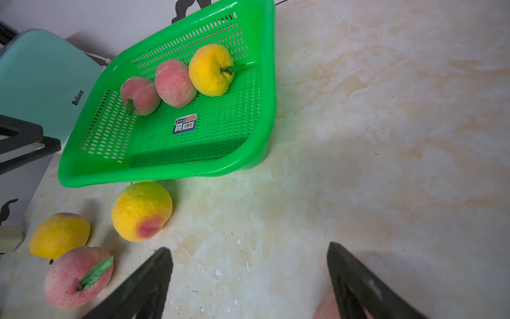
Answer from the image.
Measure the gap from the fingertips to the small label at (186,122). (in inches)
The small label at (186,122) is 12 in away.

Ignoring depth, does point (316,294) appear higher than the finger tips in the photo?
No.

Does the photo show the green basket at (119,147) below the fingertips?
No.

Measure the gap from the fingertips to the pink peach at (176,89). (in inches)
The pink peach at (176,89) is 12 in away.

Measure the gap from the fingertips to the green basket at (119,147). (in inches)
The green basket at (119,147) is 15 in away.

